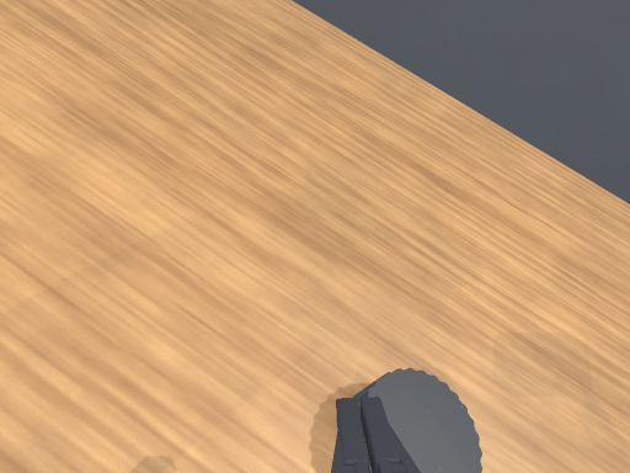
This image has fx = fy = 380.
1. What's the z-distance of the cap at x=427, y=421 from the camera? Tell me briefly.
It's roughly 17.8 cm from the lens.
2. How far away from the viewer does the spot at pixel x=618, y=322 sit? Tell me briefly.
30.5 cm.
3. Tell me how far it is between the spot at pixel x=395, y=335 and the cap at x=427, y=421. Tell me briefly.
approx 6.2 cm
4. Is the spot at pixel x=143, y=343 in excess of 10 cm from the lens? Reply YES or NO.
YES
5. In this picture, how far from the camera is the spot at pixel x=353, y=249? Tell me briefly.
The spot at pixel x=353, y=249 sits about 26.4 cm away.
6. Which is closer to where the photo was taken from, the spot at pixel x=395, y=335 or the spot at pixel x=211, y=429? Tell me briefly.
The spot at pixel x=211, y=429 is closest.
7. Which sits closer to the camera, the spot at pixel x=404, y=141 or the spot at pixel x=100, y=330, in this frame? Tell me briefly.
The spot at pixel x=100, y=330 is closest.
